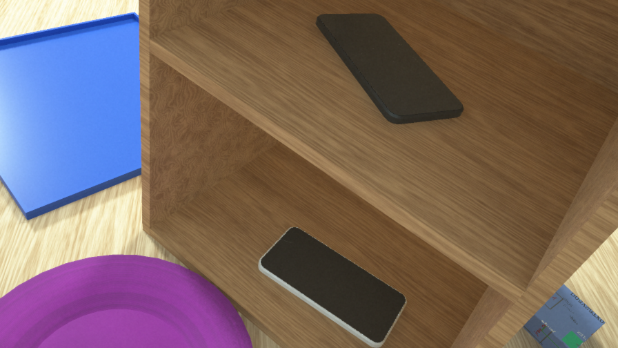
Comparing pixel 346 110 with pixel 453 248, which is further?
pixel 346 110

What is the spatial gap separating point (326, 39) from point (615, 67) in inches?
10.88

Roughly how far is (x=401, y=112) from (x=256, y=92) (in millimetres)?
108

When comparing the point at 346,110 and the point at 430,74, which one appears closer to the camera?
the point at 346,110

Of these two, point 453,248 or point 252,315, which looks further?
point 252,315

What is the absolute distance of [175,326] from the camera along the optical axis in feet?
1.627

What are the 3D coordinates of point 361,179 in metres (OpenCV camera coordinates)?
(0.034, 0.004, 0.339)

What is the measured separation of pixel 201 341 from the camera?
1.600 feet

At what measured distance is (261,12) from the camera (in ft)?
1.537

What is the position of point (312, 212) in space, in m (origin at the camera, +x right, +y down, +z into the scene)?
(0.004, 0.046, 0.627)

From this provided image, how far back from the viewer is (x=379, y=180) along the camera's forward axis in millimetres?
343

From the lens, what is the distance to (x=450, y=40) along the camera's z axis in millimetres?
508

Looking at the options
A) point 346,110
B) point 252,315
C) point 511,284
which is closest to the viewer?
point 511,284

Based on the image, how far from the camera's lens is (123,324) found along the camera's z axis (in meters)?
0.488

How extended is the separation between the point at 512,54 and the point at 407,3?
11.9 centimetres

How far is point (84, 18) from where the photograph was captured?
0.836 m

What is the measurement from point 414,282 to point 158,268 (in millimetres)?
276

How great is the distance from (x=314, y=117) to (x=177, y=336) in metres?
0.258

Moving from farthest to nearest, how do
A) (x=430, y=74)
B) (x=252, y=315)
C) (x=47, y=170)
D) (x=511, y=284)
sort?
(x=47, y=170)
(x=252, y=315)
(x=430, y=74)
(x=511, y=284)

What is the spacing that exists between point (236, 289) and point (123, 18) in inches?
21.13

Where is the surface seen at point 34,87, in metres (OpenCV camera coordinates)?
(-0.364, -0.115, 0.693)

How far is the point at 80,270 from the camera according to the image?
504mm

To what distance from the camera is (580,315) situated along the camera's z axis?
580 millimetres
